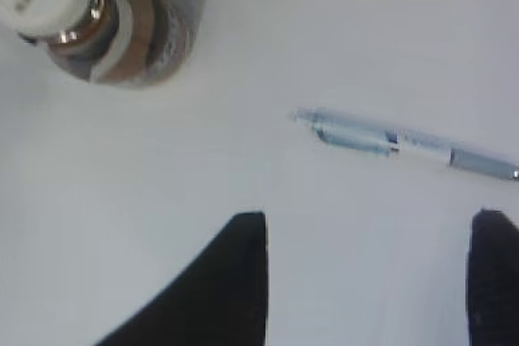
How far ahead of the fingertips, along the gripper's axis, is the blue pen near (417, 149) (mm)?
249
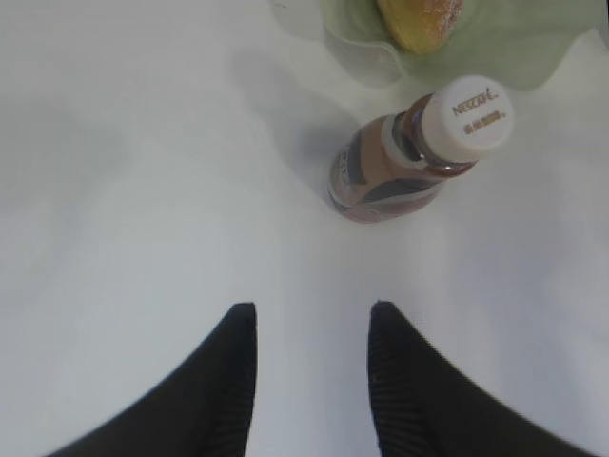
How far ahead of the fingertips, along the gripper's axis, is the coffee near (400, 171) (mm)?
119
